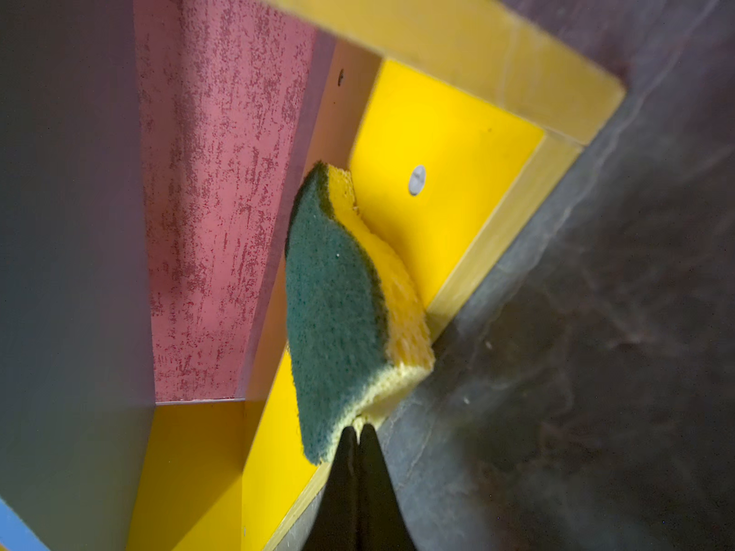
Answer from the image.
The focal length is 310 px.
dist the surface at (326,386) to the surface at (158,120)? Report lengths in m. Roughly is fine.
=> I'd say 0.40 metres.
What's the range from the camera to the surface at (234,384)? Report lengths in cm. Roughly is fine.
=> The depth is 77 centimetres.
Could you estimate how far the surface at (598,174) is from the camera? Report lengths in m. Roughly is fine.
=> 0.07 metres from the camera.
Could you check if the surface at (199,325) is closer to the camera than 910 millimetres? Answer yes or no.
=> yes
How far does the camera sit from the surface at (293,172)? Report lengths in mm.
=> Estimated at 375 millimetres.
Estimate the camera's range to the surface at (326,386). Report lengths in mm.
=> Somewhere near 105 millimetres.
